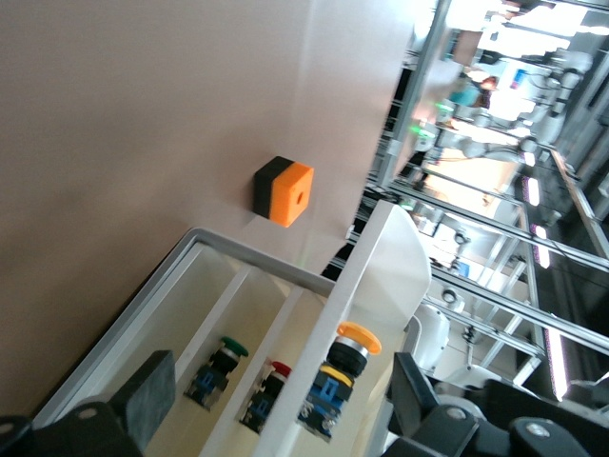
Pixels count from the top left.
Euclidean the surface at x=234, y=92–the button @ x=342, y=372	32.7 centimeters
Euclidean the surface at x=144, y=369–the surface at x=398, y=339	32.5 centimeters
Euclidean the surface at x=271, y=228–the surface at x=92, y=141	43.6 centimeters
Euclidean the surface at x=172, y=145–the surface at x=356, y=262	22.9 centimeters
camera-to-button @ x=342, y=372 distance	26.4 centimeters
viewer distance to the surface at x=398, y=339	40.7 centimeters
